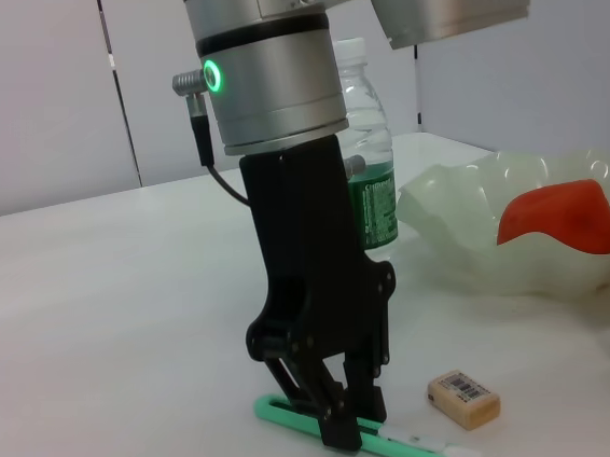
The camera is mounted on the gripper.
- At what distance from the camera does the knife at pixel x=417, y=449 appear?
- 302 mm.
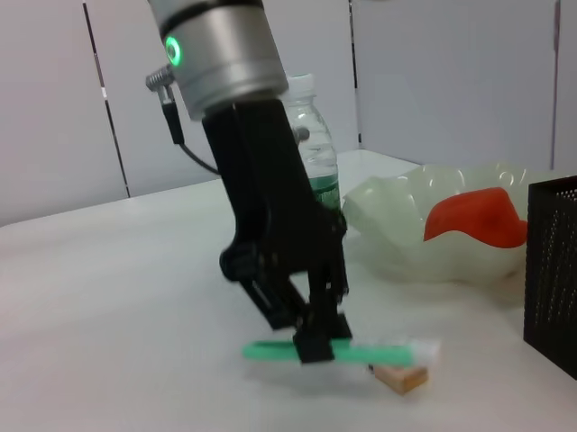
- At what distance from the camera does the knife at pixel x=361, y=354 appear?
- 293 mm.
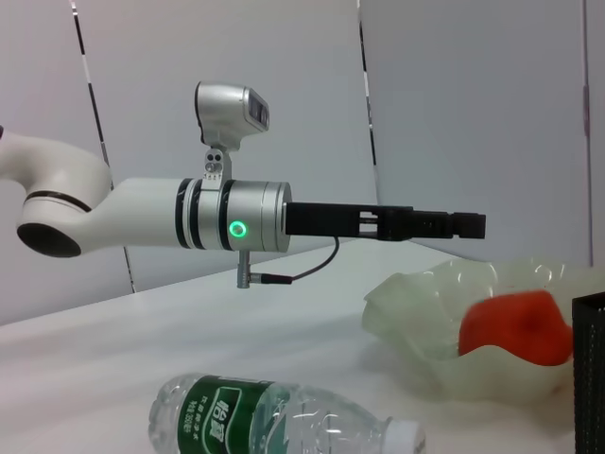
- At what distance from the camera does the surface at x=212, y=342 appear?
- 606 mm.
